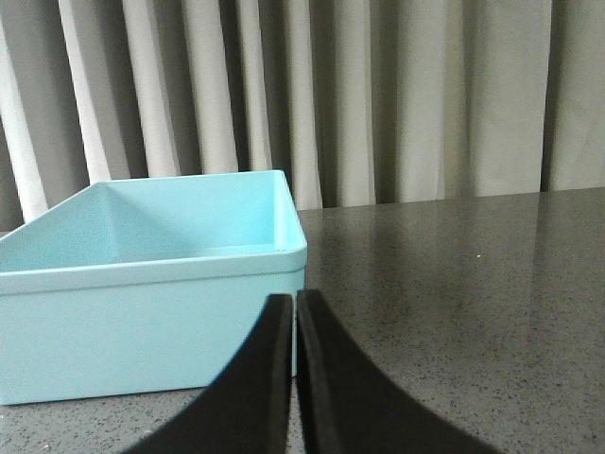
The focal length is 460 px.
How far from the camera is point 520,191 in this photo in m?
0.82

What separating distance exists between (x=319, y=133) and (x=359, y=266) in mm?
304

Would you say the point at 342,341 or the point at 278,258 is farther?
the point at 278,258

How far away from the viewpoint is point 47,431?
0.29 meters

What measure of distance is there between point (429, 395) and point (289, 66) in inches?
21.05

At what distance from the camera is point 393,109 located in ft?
2.53

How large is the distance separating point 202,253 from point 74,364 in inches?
11.44

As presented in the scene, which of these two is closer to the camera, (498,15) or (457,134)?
(498,15)

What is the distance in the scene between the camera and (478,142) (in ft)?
2.62

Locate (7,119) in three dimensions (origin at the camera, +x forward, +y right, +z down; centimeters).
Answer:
(68.3, -43.3, -12.6)

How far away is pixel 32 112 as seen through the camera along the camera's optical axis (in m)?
0.69

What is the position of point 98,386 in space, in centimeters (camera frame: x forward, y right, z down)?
(31.7, -13.9, 12.2)

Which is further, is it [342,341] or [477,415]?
[477,415]

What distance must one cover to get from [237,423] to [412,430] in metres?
0.02

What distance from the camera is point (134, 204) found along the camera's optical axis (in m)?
0.59

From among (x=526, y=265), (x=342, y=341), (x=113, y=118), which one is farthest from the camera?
(x=113, y=118)

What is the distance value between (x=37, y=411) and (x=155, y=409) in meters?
0.08

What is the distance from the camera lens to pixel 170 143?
2.391 feet

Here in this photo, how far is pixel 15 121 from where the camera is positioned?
0.68 m

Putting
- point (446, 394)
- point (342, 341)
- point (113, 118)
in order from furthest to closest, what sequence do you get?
point (113, 118)
point (446, 394)
point (342, 341)

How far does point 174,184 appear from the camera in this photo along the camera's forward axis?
587mm

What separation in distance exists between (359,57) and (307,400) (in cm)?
68.5

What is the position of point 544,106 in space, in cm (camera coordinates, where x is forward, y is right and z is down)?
(77.6, 40.1, -16.5)
